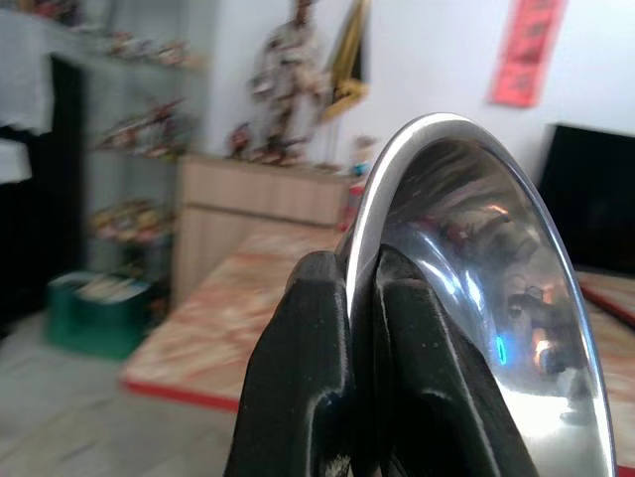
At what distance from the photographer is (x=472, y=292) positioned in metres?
0.199

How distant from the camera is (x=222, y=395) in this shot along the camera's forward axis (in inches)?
17.49

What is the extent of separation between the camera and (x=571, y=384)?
0.198m

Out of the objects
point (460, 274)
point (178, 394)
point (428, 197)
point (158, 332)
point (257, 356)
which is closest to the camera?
point (257, 356)

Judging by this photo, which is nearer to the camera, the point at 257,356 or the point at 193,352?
the point at 257,356

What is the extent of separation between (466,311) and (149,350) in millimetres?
423

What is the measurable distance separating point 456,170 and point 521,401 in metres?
0.123

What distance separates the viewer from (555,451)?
0.601 feet

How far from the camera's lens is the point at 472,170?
6.47 inches

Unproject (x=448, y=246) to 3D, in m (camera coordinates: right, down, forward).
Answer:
(0.059, 0.004, 0.187)

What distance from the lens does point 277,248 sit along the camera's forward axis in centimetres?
100.1

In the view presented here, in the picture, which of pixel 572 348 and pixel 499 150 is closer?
pixel 499 150

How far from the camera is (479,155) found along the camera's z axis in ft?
0.513

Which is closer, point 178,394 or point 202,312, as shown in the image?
point 178,394

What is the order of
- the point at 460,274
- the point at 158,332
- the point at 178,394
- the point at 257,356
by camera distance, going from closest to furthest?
the point at 257,356
the point at 460,274
the point at 178,394
the point at 158,332

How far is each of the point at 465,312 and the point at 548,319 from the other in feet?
0.156

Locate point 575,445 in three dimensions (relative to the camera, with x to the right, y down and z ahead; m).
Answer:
(0.116, 0.095, 0.183)

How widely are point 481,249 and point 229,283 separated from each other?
0.623 meters

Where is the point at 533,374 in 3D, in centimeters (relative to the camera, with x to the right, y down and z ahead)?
(10.6, 6.9, 20.2)

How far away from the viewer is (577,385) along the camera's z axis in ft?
0.645

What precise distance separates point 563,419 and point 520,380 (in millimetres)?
24

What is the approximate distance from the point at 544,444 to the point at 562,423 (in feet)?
0.047

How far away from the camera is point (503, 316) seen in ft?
0.674
